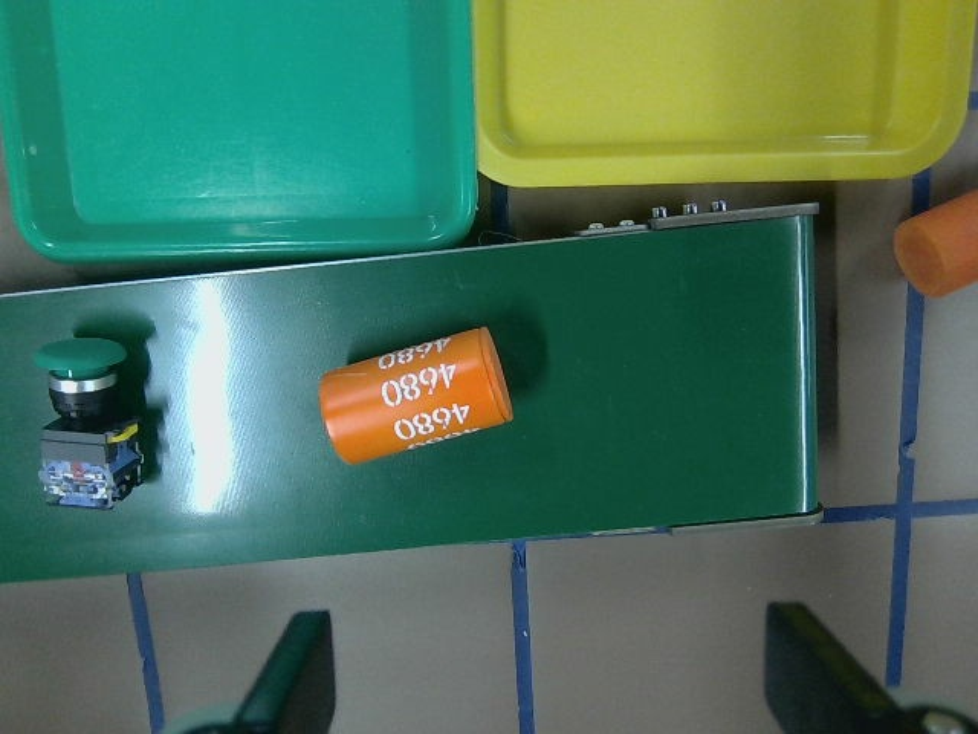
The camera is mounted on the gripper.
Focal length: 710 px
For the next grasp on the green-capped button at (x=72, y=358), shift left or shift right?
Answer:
left
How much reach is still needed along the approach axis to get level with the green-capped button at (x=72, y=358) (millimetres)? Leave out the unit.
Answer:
176
